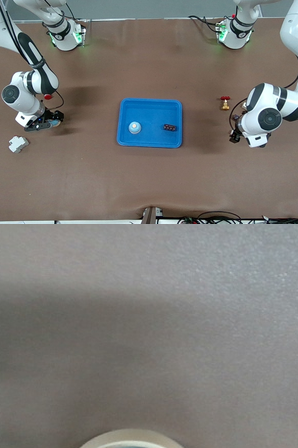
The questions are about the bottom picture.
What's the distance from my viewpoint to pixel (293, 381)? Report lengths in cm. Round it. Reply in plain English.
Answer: Seen from the camera, pixel (293, 381) lies at a depth of 15 cm.
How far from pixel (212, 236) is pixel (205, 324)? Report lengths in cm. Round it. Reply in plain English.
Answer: The direct distance between pixel (205, 324) and pixel (212, 236) works out to 3 cm.
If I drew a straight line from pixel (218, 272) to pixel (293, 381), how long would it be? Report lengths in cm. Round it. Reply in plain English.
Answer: As the crow flies, pixel (218, 272) to pixel (293, 381) is 5 cm.
